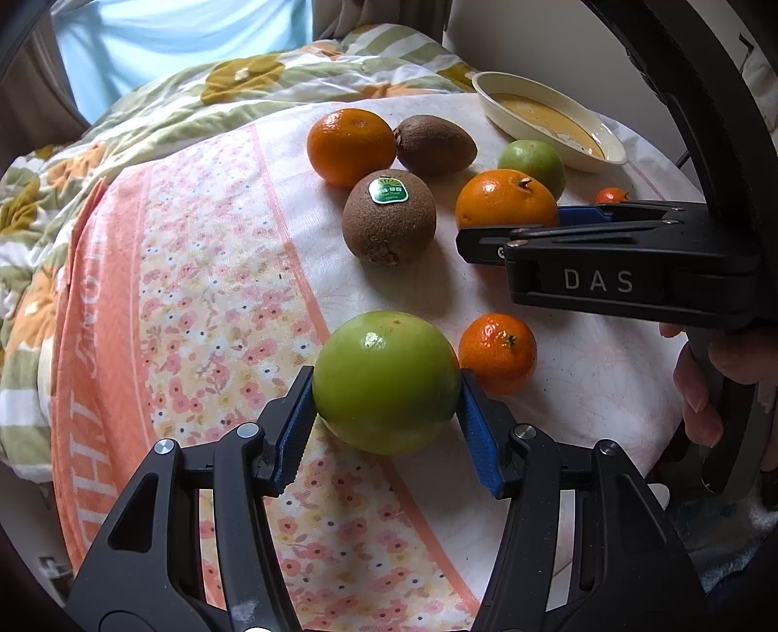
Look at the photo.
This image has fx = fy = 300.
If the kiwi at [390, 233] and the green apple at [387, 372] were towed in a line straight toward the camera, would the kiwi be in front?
No.
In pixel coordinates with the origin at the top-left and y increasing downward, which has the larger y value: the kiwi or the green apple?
The green apple.
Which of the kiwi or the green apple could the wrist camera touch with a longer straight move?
The kiwi.
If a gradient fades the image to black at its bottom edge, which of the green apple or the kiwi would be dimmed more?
The green apple.
